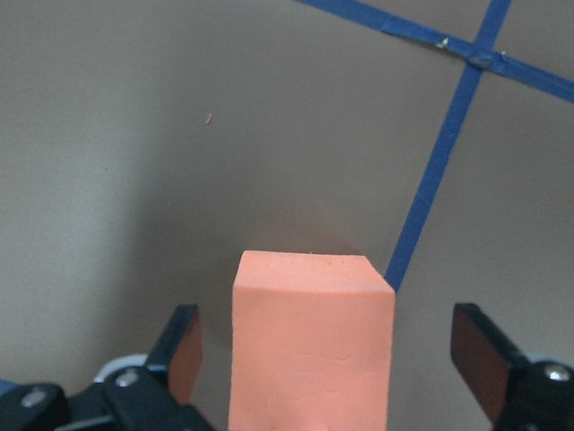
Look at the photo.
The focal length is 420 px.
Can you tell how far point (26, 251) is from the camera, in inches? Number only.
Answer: 8.4
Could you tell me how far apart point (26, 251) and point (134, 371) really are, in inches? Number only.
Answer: 5.7
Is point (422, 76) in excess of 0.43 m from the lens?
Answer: No.
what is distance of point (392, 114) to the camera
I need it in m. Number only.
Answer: 0.212
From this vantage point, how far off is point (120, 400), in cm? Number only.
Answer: 9.2
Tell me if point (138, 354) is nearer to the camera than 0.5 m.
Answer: Yes.
